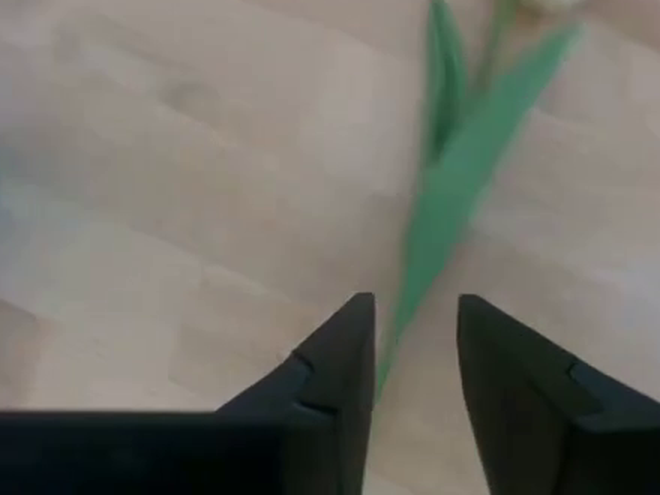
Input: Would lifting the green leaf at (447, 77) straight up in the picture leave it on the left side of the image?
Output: No.
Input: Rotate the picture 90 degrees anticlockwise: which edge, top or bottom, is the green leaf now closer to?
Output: Top.
